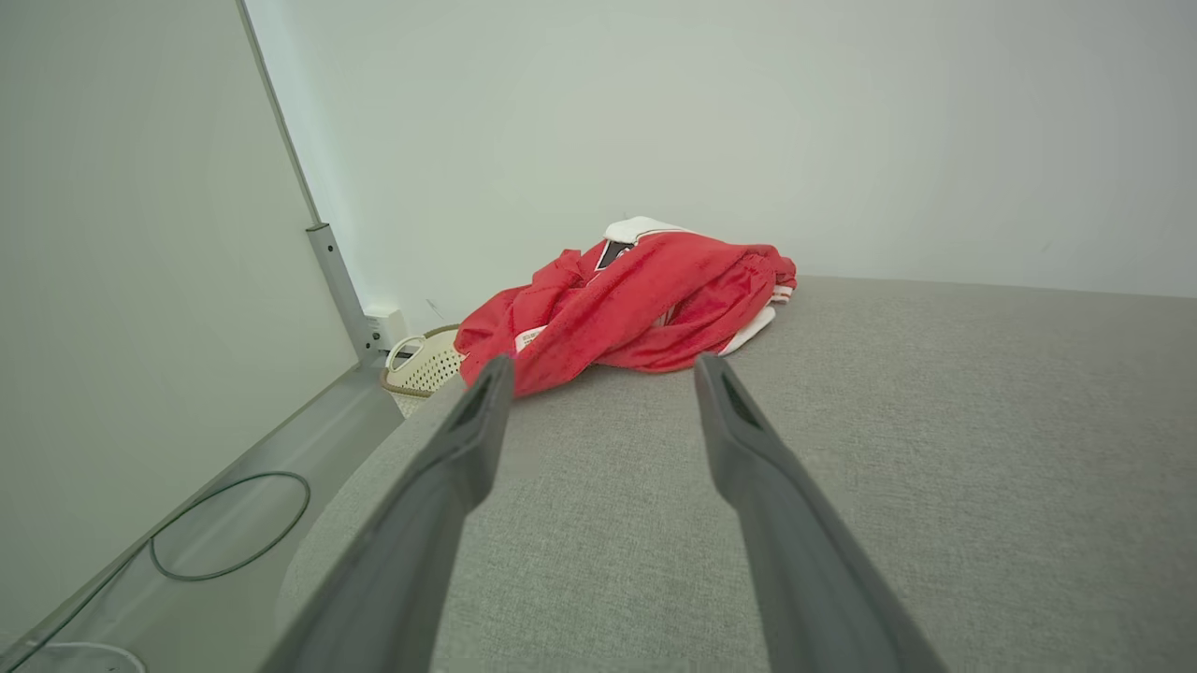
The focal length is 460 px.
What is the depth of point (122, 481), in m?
0.61
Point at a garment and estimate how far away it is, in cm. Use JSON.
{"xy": [646, 302], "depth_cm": 34.1}
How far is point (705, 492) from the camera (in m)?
0.26
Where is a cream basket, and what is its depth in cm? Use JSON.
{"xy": [430, 363], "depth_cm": 89.8}
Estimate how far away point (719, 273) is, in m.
0.36
